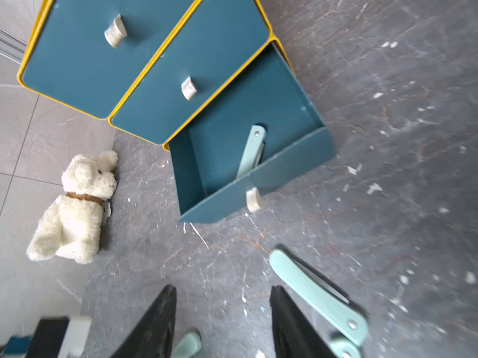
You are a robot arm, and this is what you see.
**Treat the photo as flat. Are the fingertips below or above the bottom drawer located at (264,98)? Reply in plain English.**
In the photo, the fingertips are below the bottom drawer located at (264,98).

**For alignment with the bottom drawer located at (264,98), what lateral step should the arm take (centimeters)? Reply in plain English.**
Measured left/right from the fingertips, the bottom drawer located at (264,98) sits 5.3 cm right.

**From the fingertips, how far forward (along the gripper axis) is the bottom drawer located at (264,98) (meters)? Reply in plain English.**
In the pointing direction, the distance still to close between the jaws and the bottom drawer located at (264,98) is 0.237 m.

